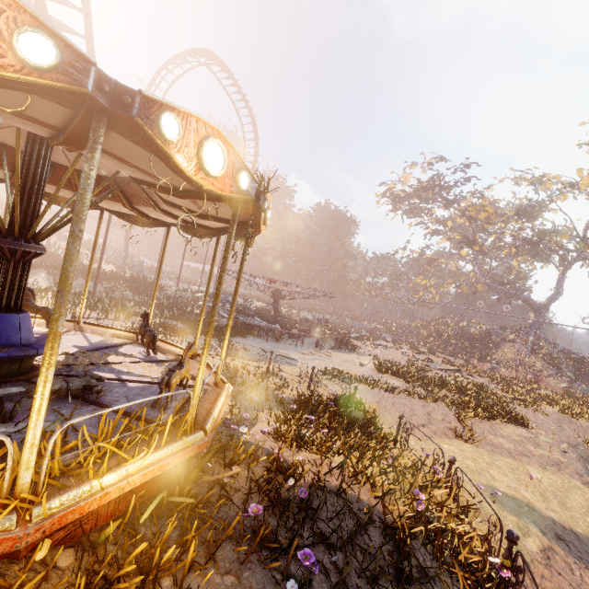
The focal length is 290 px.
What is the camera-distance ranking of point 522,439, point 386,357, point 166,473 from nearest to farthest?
point 166,473, point 522,439, point 386,357

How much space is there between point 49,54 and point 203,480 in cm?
552

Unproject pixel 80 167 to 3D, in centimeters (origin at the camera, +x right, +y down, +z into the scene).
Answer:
(-445, -265, 613)

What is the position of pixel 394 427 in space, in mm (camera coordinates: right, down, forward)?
(2951, 3930, 8703)

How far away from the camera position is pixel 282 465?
5.21 m

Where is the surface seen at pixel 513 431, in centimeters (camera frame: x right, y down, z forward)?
(871, 545, 1174)

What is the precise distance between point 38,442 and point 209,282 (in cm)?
542

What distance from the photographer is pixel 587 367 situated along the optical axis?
33500 millimetres

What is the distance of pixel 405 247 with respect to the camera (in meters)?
48.9

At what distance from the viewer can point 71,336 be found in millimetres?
7574

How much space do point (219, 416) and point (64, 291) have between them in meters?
3.21

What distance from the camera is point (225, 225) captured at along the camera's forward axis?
21.7 feet

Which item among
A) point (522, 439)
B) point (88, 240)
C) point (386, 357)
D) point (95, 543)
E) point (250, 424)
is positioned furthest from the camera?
point (88, 240)

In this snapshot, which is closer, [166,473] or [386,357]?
[166,473]

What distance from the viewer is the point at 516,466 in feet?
28.3

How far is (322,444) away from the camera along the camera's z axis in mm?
6395

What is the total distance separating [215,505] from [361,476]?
2.73 metres

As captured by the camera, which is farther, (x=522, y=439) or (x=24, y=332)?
(x=522, y=439)

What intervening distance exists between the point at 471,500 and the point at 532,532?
1199 mm

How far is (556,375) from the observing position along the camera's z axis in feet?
104

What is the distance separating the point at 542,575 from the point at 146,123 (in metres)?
8.66

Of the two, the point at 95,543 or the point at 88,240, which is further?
the point at 88,240

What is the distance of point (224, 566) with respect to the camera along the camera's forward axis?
3463 mm
